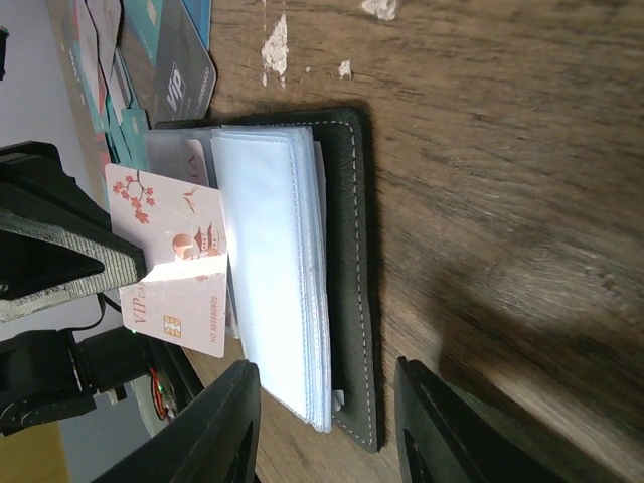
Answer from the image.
1. In the end effector frame, what up/down move lines me up with the card holder seen at column 340, row 128?
Up by 5.6 centimeters
2. Along the gripper's pointing direction, how far is the fingertip plane from the card holder seen at column 340, row 128?
About 2.5 centimeters
